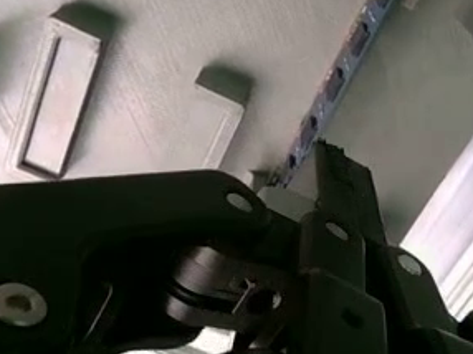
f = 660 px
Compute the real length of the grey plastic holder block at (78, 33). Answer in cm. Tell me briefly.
It's 5.9 cm long.
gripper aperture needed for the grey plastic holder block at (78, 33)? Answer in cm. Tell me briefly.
About 1.8 cm across.
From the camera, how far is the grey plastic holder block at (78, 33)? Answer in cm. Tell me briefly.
Around 19.4 cm.
